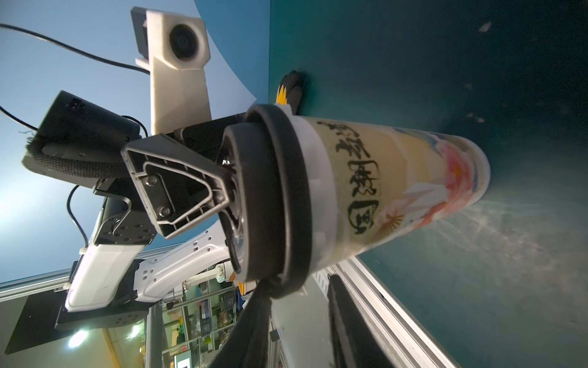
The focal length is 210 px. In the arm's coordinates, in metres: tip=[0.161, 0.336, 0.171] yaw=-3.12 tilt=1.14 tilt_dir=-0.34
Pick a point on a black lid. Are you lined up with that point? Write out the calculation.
Black lid: pixel (266, 221)
Spot straight below the gripper: (477, 233)
Offset right in the picture ≈ 0.006 m (measured in the arm's xy plane; from this camera angle, the point appears left of the landing spot)
Offset up in the picture ≈ 0.037 m
Picture right, in the arm's axes = (cos(yaw), sin(yaw)) = (cos(-3.12), sin(-3.12)) = (-1.000, -0.022)
Picture up, in the arm's axes = (-sin(yaw), cos(yaw)) = (0.022, -1.000)
Move = offset right * picture right + offset up * picture up = 0.006 * (-1.000, -0.022) + 0.037 * (0.022, -1.000) = (-0.005, -0.037) m
New position = tip + move = (0.161, 0.336) + (-0.005, -0.037) = (0.156, 0.299) m
Length of the move = sqrt((-0.005)^2 + (-0.037)^2) = 0.037 m
Lined up (within 0.02 m)? 0.037 >= 0.02, so no
